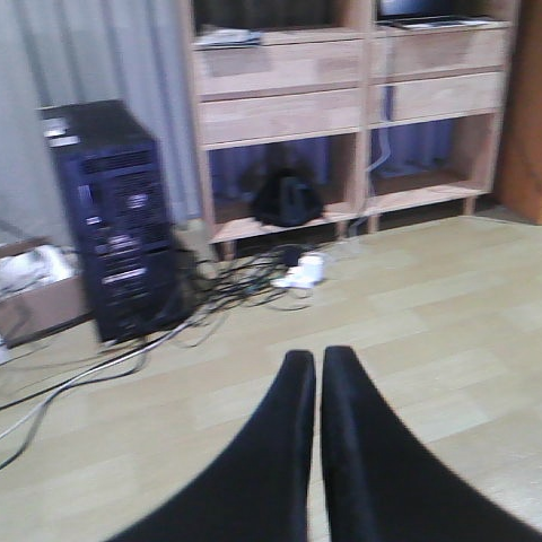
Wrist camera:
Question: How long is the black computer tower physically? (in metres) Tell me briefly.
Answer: It's 0.73 m long.

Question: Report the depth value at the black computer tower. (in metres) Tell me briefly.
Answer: Roughly 1.39 m from the viewpoint.

